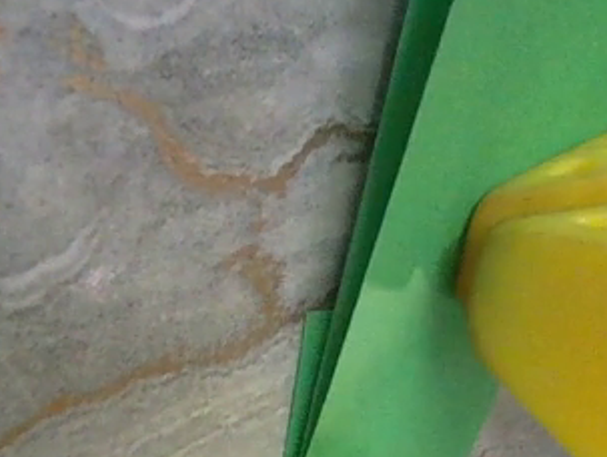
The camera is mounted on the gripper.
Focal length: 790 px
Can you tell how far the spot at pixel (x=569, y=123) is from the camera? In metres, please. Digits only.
0.100
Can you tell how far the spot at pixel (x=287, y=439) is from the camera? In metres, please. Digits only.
0.082
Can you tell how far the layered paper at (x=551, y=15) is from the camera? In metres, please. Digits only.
0.091
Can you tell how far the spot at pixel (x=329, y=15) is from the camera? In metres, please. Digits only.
0.072
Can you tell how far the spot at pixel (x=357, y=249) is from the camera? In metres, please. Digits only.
0.081
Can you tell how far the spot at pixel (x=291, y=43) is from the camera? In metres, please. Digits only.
0.070
